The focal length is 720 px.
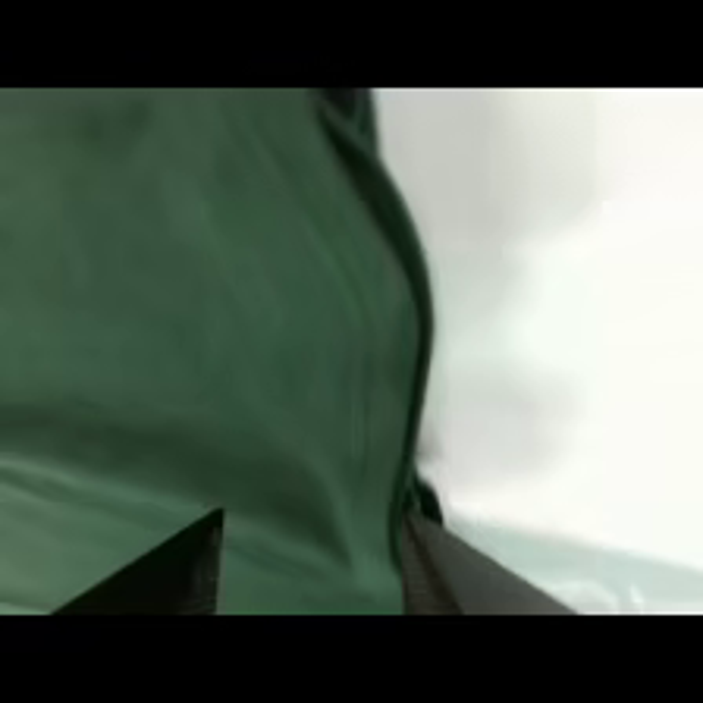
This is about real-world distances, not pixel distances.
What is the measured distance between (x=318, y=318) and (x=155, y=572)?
0.276 feet

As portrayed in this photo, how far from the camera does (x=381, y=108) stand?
0.511 ft

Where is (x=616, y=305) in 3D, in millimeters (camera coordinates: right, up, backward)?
(68, 19, -158)

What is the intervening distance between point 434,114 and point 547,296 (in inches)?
1.89

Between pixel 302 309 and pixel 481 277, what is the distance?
0.052 meters

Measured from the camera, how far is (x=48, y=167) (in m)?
0.213

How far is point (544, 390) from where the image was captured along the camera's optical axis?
181mm

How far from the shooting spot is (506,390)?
7.33 inches

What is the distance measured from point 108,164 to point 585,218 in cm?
12.8

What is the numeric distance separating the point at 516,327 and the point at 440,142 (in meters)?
0.048

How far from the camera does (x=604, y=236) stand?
15.0 centimetres

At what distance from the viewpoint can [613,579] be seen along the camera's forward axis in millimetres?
210

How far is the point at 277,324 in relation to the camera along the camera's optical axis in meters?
0.207

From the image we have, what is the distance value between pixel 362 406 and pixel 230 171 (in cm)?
7.6

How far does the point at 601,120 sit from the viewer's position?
0.447ft

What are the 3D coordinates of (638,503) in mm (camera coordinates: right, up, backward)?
(88, -30, -190)

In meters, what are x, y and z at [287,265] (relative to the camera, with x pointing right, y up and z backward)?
(-0.005, 0.034, -0.193)

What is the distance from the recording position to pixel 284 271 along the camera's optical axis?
19.5 cm
